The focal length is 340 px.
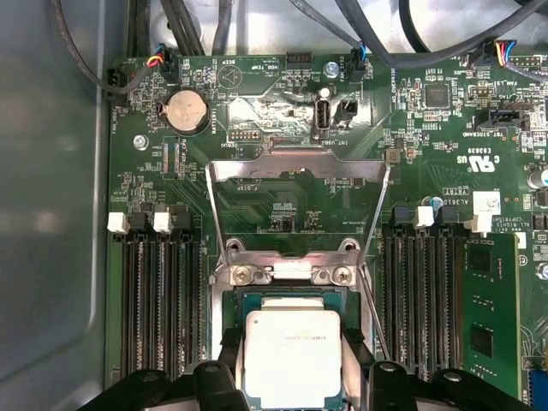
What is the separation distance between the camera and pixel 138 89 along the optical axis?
0.170m

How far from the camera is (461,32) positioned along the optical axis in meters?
0.180

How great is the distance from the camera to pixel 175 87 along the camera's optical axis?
170 mm

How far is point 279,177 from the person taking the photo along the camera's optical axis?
16.4cm

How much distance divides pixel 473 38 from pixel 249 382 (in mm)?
189

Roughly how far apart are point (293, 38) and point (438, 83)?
0.079 m

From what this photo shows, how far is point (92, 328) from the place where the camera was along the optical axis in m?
0.157

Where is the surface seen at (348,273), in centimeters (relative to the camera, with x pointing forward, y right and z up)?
(15.7, 3.5, -3.0)

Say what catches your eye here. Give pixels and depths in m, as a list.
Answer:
- green motherboard (274,112): 0.168 m
- cpu cover (299,163): 0.163 m

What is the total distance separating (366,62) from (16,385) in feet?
0.639

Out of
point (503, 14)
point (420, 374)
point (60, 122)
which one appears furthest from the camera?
point (503, 14)

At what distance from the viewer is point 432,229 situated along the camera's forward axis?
0.155 metres

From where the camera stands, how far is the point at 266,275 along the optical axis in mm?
158

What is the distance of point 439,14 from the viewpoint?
0.181 m

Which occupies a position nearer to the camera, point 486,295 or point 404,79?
point 486,295

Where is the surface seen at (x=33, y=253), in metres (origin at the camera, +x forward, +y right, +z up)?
(0.121, -0.086, -0.016)

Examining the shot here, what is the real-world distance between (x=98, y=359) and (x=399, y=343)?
143 millimetres
